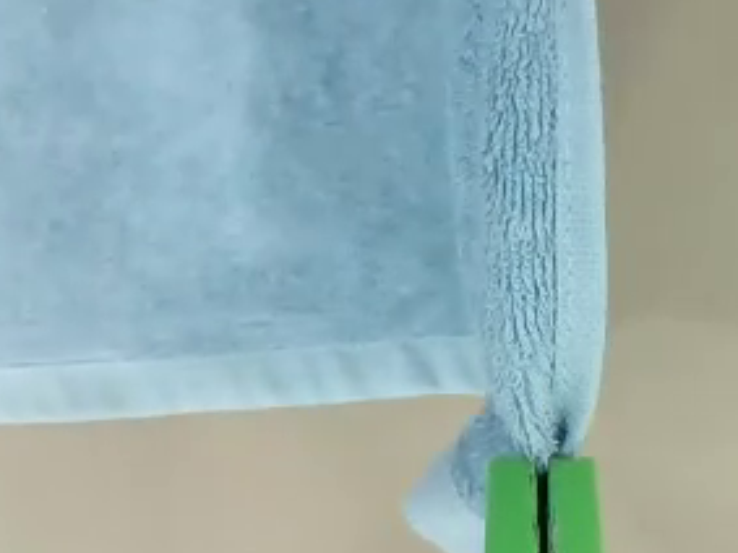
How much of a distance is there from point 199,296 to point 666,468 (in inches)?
5.89

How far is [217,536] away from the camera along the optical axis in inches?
11.41

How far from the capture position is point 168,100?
0.841 feet

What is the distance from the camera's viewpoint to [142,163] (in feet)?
0.856

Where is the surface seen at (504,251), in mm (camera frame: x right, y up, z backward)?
(22, 4, -152)

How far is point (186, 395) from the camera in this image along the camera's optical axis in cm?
27.8

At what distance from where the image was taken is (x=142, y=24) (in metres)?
0.251

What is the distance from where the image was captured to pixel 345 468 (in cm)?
28.2

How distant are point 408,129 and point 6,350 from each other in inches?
5.47

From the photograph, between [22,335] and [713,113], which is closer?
[713,113]

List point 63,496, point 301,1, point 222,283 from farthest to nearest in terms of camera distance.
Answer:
point 63,496 → point 222,283 → point 301,1

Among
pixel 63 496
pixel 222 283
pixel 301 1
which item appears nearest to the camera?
pixel 301 1

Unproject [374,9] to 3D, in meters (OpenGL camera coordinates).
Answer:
(0.000, 0.071, -0.247)

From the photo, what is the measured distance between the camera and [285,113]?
0.256m

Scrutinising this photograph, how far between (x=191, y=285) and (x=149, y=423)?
1.82 inches

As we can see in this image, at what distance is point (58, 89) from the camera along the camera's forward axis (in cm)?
25.7

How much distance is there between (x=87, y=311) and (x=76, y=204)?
0.031 m

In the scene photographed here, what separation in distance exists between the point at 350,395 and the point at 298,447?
2.4cm

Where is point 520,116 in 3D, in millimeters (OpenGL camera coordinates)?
(24, 26, -148)

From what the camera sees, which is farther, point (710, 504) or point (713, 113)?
point (710, 504)

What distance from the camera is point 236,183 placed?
0.261 metres

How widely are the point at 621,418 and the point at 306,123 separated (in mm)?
126

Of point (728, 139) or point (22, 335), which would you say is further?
point (22, 335)
